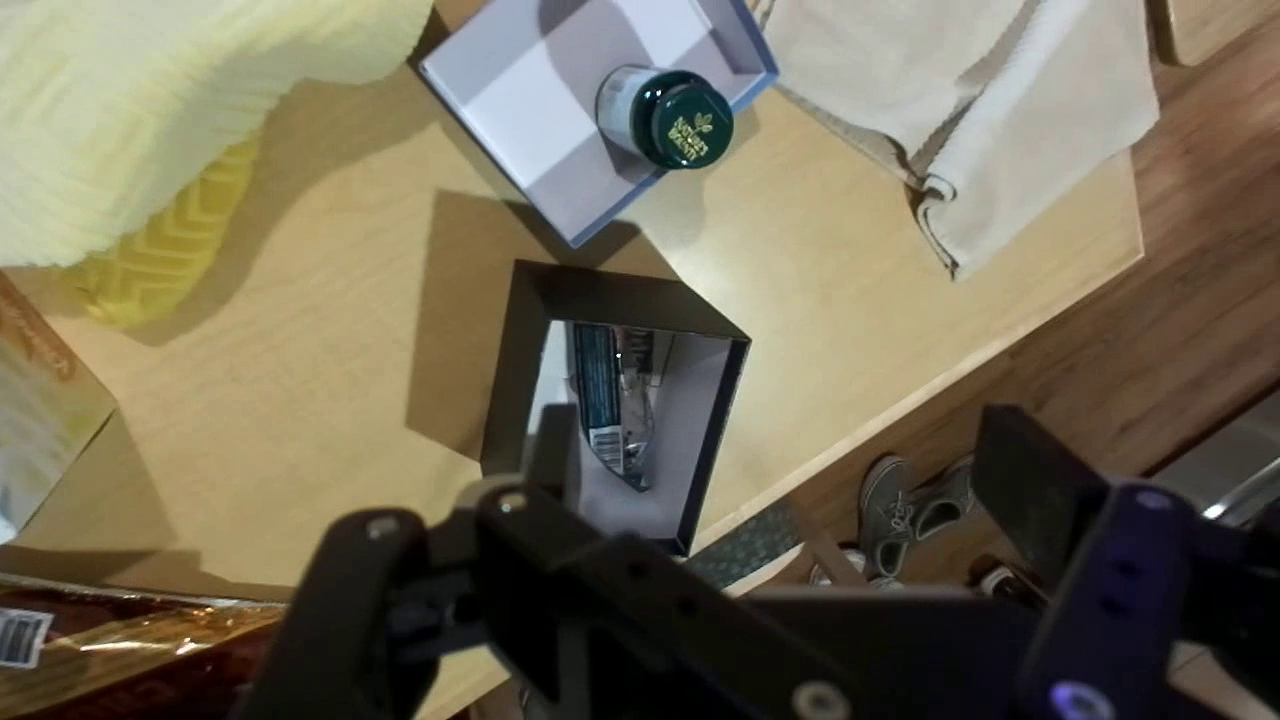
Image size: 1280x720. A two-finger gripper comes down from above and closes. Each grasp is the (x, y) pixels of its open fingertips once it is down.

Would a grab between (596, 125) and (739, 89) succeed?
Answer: Yes

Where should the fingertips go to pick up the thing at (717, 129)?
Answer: [[650, 182], [689, 48]]

